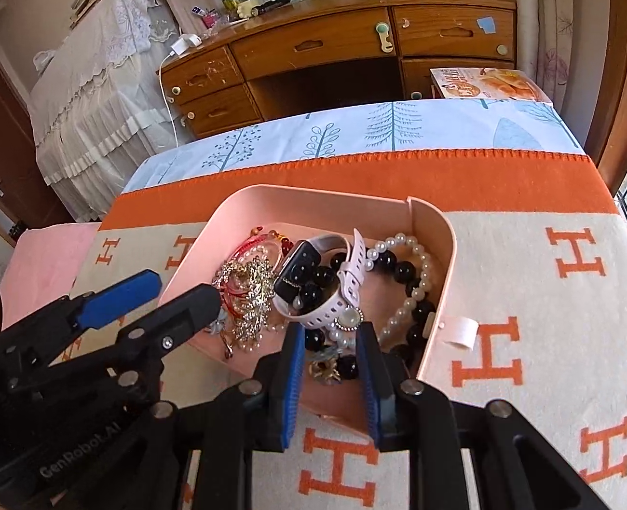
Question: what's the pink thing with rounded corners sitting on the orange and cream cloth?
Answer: it's an open plastic tray or box.

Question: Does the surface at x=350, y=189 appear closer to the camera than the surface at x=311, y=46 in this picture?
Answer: Yes.

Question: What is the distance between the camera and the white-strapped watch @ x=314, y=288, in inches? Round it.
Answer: 8

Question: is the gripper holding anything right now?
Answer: doesn't look like it, the jaws are open

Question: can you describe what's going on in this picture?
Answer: a black gripper with blue pads is reaching toward a pink container of jewelry, with beaded strands and a watch inside. it sits on a cream and orange cloth with an h pattern. behind it there's a wooden desk with drawers and something draped in white lacy fabric.

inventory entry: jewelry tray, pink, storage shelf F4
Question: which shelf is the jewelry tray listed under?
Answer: shelf F4

